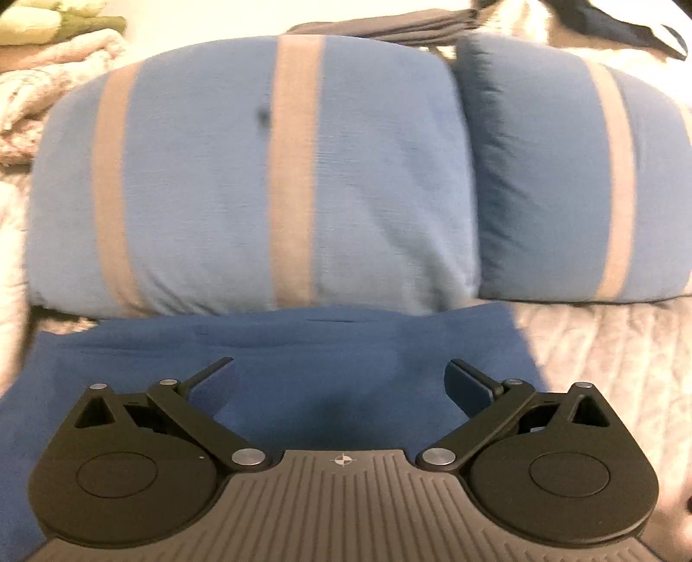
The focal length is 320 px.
The photo places the spot at (312, 426) at a depth of 7.7 inches.
The camera's distance to the spot at (247, 400) comes out to 8.3 inches.
Along the camera's viewing axis, the spot at (607, 301) is 12.6 inches out.
Between the spot at (118, 360) and the spot at (528, 148), the one that comes first in depth is the spot at (118, 360).
